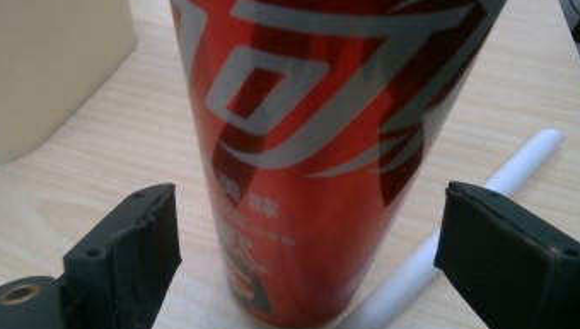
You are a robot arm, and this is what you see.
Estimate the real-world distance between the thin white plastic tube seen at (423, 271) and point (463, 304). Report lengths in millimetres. 20 millimetres
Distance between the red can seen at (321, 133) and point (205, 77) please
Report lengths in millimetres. 21 millimetres
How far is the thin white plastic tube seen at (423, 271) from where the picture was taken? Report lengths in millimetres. 153 millimetres
